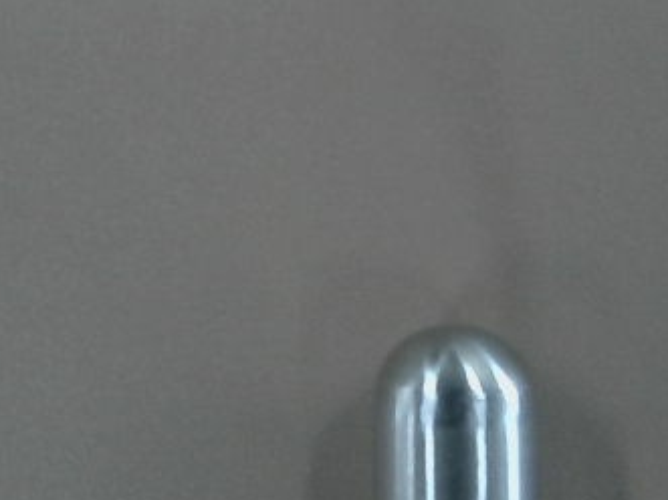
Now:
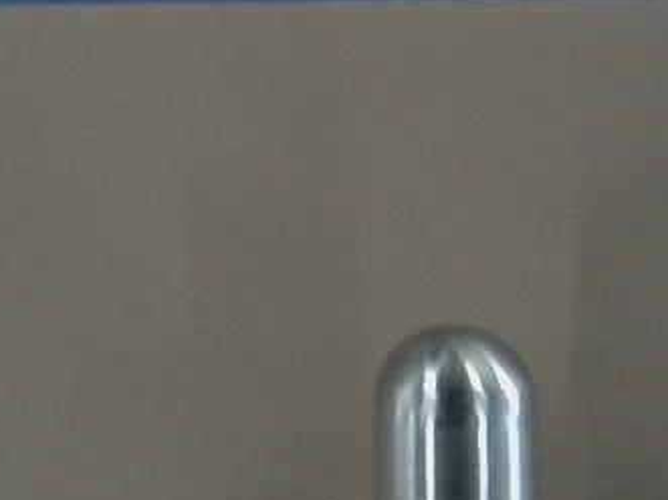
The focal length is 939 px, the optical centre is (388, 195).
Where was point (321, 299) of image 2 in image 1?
[137, 341]
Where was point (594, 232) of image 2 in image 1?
[475, 263]
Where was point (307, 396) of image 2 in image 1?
[121, 457]
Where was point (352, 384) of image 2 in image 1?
[174, 444]
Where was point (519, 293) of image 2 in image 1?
[379, 337]
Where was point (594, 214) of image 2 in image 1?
[475, 240]
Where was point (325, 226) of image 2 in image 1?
[141, 252]
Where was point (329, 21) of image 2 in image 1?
out of view
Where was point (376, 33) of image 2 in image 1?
[204, 4]
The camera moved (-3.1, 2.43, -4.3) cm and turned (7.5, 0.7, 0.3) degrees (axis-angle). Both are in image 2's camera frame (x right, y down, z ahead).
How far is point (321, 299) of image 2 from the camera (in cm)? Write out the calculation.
In image 1: (137, 341)
Lens distortion: small
Corrected for the turn = (137, 341) rotated by (-7.5, -0.7, -0.3) degrees = (118, 472)
Disparity in x = 118 - 321 = -203 px
Pixels from centre = 118 - 388 = -270 px
Depth = (focal length * move right - pixels from centre * move ahead) / disparity = (939 * (-3.1) - (-270) * (-4.3)) / (-203) = (-2910.9 - 1161) / (-203) = -4071.9 / (-203) = 20.1 cm
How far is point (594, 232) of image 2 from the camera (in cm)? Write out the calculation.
In image 1: (475, 263)
Lens distortion: small
Corrected for the turn = (475, 263) rotated by (-7.5, -0.7, -0.3) degrees = (466, 388)
Disparity in y = 388 - 232 = 156 px
Pixels from centre = 388 - 195 = 193 px
Depth = (focal length * move down - pixels from centre * move ahead) / disparity = (939 * 2.43 - 193 * (-4.3)) / 156 = (2281.77 - (-829.9)) / 156 = 3111.67 / 156 = 19.9 cm
